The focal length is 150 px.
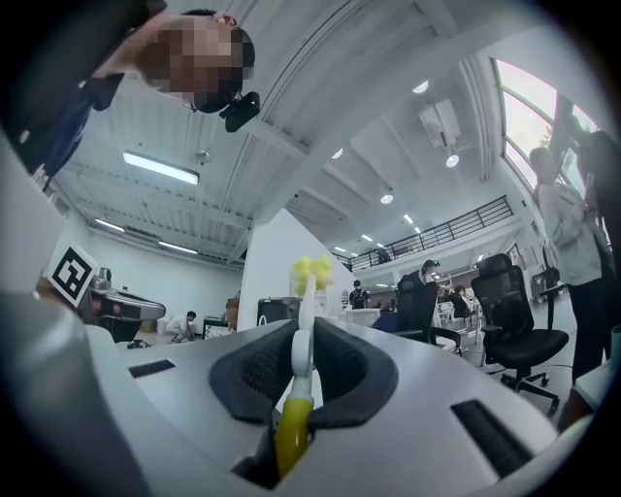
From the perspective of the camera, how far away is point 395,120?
3.463 meters

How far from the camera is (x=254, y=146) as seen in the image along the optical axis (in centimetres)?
150.1

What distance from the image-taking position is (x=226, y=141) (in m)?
1.393

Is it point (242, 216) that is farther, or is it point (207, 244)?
point (207, 244)

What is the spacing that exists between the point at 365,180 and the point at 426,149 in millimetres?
2787

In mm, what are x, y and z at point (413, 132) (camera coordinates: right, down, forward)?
(3582, -3887, 3633)

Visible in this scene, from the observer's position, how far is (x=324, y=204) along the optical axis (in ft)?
23.480

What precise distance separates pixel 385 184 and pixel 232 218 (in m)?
6.436

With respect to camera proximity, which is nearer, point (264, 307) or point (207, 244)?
point (264, 307)

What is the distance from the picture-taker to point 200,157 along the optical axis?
121.8 centimetres

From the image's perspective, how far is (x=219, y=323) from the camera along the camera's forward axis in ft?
7.921

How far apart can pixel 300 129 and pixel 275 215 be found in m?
1.355

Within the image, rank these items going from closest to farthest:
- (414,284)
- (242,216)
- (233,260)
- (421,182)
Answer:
(414,284)
(242,216)
(233,260)
(421,182)

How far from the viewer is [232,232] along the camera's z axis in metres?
3.427

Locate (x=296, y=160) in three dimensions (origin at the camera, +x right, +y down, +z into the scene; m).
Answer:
(-0.149, -1.011, 1.592)

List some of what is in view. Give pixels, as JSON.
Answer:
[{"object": "handle", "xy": [301, 365]}]

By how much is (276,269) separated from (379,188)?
592.9cm

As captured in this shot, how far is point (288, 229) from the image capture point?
4.040 metres
